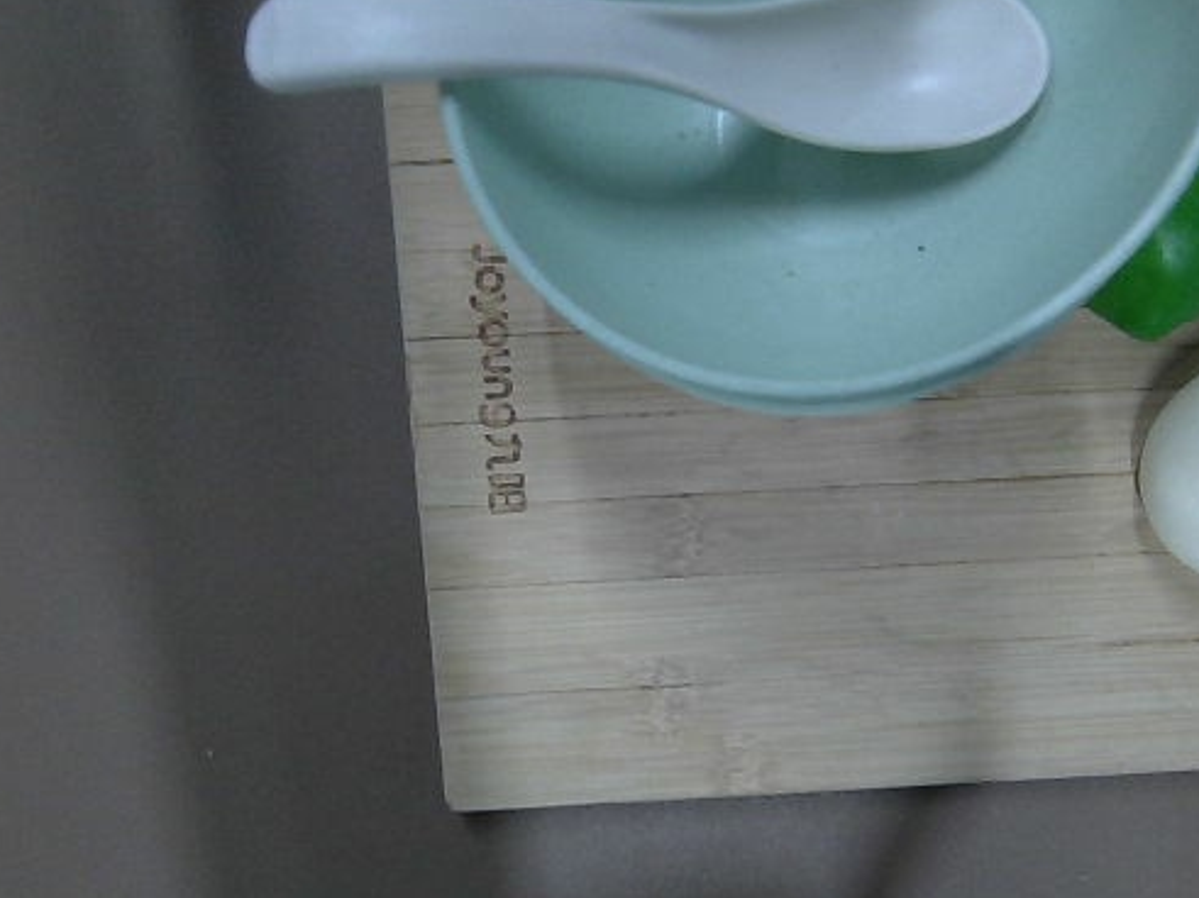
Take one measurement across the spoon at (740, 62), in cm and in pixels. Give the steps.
Physical size: about 15.0 cm
Edge pixels: (247, 62), (1048, 62)
Size in pixels = 1048 - 247 = 801 px
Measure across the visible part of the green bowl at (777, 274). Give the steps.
Physical size: about 11.9 cm
Edge pixels: (462, 172), (1192, 172)
Size in pixels = 1192 - 462 = 730 px
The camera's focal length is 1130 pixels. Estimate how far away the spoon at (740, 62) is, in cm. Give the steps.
Distance from the camera = focal length * physical size / size in pixels = 1130 * 15.0 / 801 = 21.2 cm
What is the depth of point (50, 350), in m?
0.31
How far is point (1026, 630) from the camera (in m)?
0.31
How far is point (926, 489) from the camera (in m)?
0.30
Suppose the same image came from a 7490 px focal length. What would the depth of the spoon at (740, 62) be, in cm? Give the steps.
Distance from the camera = focal length * physical size / size in pixels = 7490 * 15.0 / 801 = 140.3 cm
